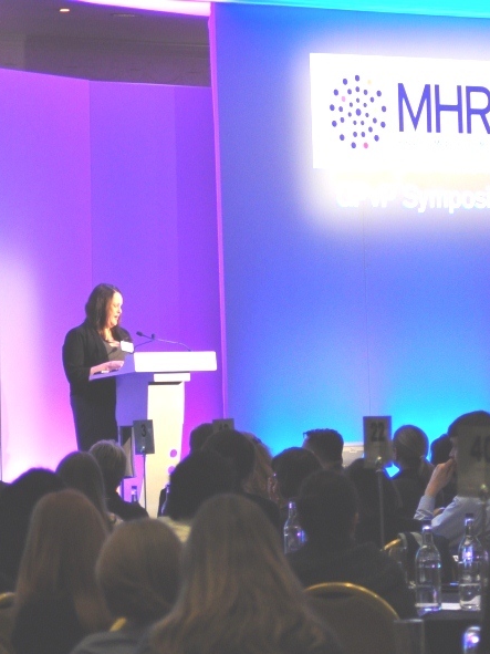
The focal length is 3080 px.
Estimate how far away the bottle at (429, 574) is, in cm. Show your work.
Edges: (428, 524), (428, 611)
True span ~ 27.9 cm
Span in pixels = 611 - 524 = 87 px
Depth = focal length * true span / span in pixels = 3080 * 27.9 / 87 = 987.7 cm
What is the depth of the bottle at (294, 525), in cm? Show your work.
Edges: (291, 501), (295, 551)
True span ~ 19.6 cm
Span in pixels = sqrt((295 - 291)**2 + (551 - 501)**2) = 50 px
Depth = focal length * true span / span in pixels = 3080 * 19.6 / 50 = 1207.4 cm
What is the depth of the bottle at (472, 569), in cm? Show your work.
Edges: (472, 517), (472, 609)
True span ~ 29.5 cm
Span in pixels = 609 - 517 = 92 px
Depth = focal length * true span / span in pixels = 3080 * 29.5 / 92 = 987.6 cm
